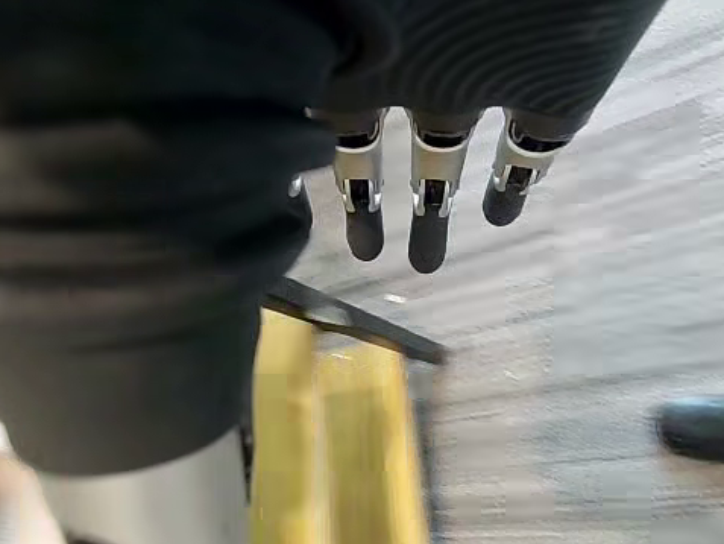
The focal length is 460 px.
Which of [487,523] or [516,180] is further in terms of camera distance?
[487,523]

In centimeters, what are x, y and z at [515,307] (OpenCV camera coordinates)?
(21.1, 4.8, 62.0)

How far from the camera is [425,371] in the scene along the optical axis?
668mm

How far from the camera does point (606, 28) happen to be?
0.06 meters

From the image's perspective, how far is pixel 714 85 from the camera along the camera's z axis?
55.8cm

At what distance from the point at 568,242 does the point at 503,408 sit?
23.8 centimetres

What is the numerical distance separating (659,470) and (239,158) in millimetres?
600

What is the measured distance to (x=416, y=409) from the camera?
66.0 cm

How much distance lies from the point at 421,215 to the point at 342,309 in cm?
34.6

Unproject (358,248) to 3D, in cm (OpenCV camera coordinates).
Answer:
(-0.1, -0.9, 17.9)

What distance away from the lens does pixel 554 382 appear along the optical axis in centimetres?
56.7

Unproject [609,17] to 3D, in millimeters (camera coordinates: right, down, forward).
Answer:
(33, -34, 59)

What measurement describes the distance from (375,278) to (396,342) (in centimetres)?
23.2

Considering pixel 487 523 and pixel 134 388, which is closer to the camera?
pixel 134 388

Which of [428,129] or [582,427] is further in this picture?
[582,427]

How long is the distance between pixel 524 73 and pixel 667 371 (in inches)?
22.20

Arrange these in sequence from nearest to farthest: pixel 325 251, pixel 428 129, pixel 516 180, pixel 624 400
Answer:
pixel 428 129 → pixel 516 180 → pixel 624 400 → pixel 325 251

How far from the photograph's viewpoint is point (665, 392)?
0.50 m

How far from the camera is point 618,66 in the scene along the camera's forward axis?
72 mm

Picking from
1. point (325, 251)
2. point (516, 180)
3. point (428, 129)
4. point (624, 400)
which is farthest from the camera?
point (325, 251)

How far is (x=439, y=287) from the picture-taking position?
69.3cm

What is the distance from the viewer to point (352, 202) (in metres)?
0.15

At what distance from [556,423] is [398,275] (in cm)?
31.7
